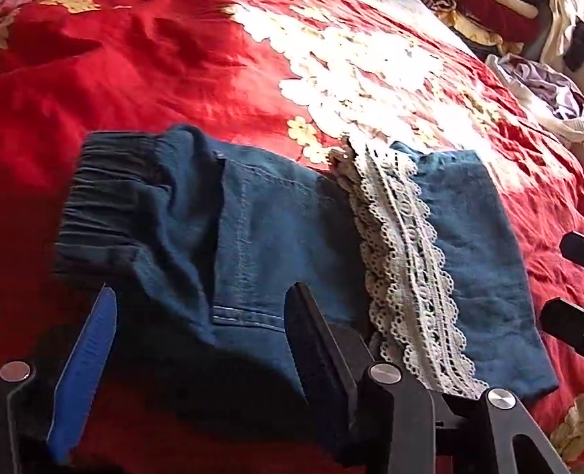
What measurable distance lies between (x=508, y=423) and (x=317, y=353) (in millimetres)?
46

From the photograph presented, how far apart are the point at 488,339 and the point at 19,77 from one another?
369 millimetres

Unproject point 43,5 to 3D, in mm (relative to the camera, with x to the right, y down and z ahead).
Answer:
(-217, -210, 279)

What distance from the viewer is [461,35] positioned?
1.63 meters

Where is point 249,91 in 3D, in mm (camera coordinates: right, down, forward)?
(-33, -125, 338)

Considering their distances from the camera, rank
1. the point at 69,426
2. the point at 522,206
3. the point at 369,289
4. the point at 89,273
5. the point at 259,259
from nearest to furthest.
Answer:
the point at 69,426 < the point at 89,273 < the point at 259,259 < the point at 369,289 < the point at 522,206

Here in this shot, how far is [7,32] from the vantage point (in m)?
0.26

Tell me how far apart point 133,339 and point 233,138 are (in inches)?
6.98

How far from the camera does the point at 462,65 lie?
74.3 centimetres

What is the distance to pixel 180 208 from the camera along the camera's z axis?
18.7 cm

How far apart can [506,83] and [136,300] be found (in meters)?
1.81

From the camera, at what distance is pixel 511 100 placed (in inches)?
27.66

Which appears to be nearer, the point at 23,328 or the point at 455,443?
the point at 455,443

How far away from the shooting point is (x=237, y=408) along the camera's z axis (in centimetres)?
17.4

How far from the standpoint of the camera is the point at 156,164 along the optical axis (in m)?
0.18

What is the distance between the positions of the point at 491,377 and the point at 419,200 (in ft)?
0.45

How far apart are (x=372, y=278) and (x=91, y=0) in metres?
0.42

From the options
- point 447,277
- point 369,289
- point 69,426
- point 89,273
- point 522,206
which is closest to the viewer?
point 69,426

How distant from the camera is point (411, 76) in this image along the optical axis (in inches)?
20.52

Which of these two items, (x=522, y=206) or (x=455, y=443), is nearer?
(x=455, y=443)

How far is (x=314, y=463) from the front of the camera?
0.643ft

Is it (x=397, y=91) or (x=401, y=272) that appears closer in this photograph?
(x=401, y=272)

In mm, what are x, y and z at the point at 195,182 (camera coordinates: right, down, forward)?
(-48, -27, 201)
